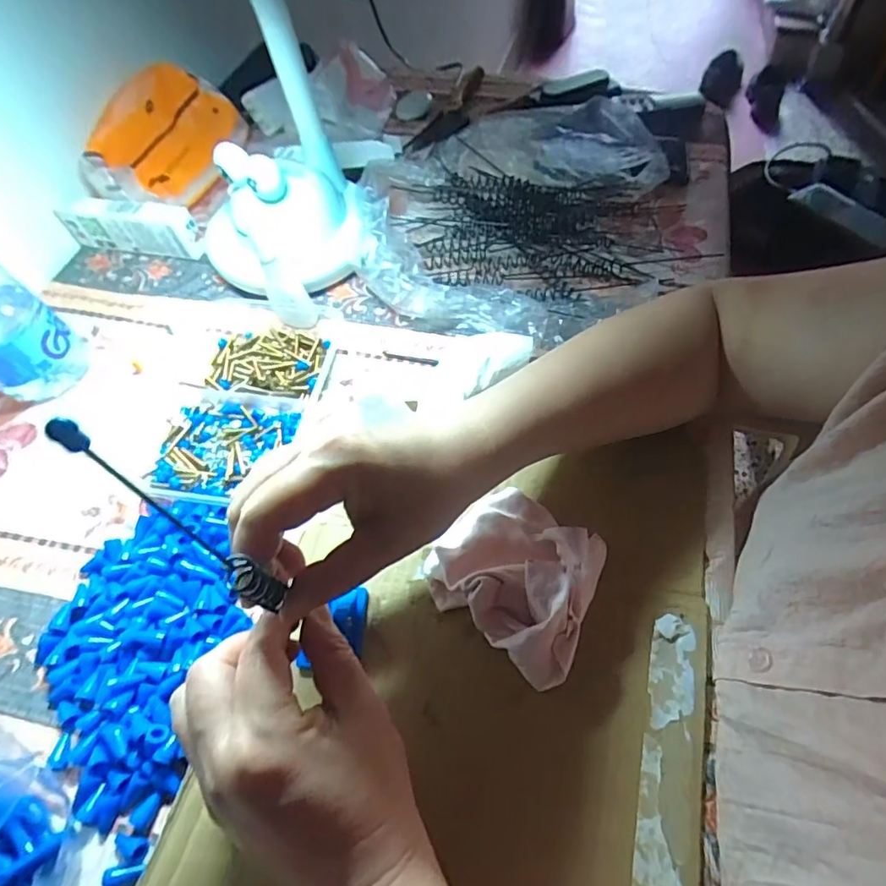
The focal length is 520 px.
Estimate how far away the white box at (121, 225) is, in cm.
46.5
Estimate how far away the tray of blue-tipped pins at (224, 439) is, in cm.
35.4
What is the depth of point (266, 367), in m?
0.389
